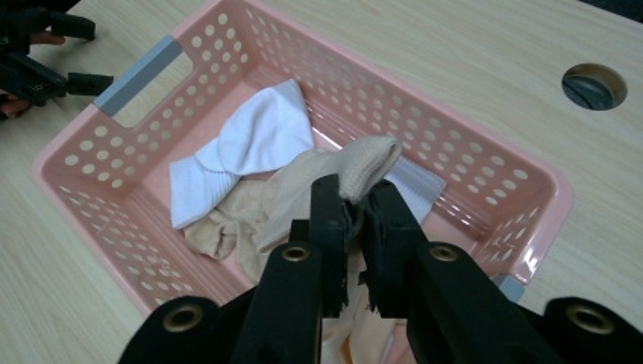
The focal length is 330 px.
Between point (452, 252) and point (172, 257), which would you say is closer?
point (452, 252)

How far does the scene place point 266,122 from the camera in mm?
296

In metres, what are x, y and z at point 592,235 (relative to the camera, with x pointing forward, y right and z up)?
(0.242, 0.202, -0.039)

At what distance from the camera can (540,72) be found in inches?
11.64

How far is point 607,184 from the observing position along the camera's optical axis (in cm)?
25.4

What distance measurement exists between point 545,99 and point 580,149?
2.05 inches

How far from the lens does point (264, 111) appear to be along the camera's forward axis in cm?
29.9

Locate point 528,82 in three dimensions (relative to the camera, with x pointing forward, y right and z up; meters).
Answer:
(0.294, 0.187, 0.090)

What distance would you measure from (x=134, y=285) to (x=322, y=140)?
0.183 meters

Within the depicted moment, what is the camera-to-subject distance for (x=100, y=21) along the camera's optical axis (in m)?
0.405

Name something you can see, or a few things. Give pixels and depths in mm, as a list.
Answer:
- basket (446, 144): 227 mm
- white sock (250, 144): 285 mm

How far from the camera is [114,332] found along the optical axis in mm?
266

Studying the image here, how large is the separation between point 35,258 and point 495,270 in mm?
377

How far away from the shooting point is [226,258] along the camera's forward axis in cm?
27.1

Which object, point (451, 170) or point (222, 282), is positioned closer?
point (451, 170)

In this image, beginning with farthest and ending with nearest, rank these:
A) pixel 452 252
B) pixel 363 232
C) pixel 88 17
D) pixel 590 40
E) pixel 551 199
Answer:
pixel 88 17
pixel 590 40
pixel 551 199
pixel 363 232
pixel 452 252

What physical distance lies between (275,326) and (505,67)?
333mm

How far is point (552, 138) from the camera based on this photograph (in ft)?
0.895
